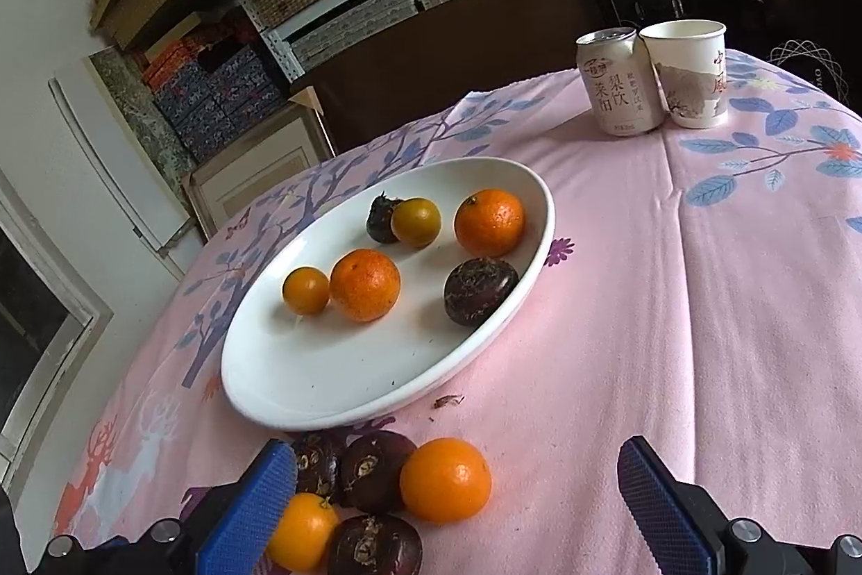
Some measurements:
Placing cropped thumbnails of the paper cup and the chestnut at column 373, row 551 side by side in their original left-to-right order, which would be at the left end, the chestnut or the paper cup? Answer: the chestnut
If y increases upward from the bottom of the image, is the y of the paper cup minus the y of the small orange at column 446, row 476 positive or negative? Answer: positive
Pushing the paper cup from its left side in the image, would it travel toward the edge or the middle of the photo? Answer: the edge
